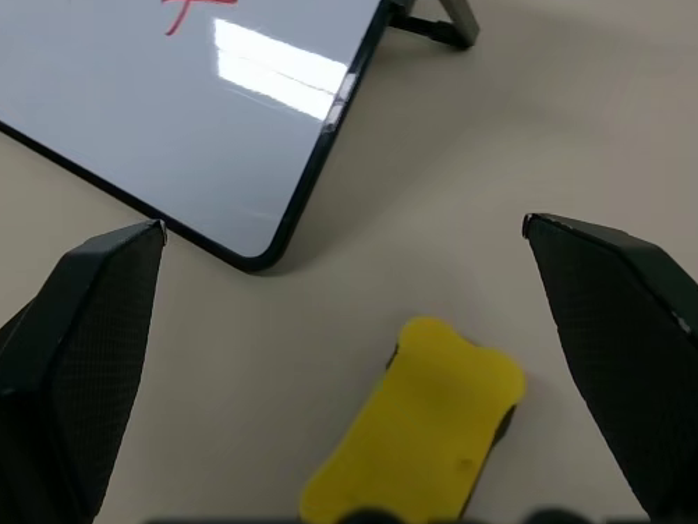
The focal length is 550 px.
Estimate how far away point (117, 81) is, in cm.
22.1
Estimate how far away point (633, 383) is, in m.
0.071
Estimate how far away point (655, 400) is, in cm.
6.7
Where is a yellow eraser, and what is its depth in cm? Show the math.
Pixel: (420, 434)
Edges: (361, 411), (477, 482)
Span in pixels = √((477 − 361)² + (482 − 411)²) = 136 px
Actual span ≈ 3.4 cm
Distance = focal length × actual span ÷ span in pixels = 550 × 3.4 ÷ 136 = 13.8 cm
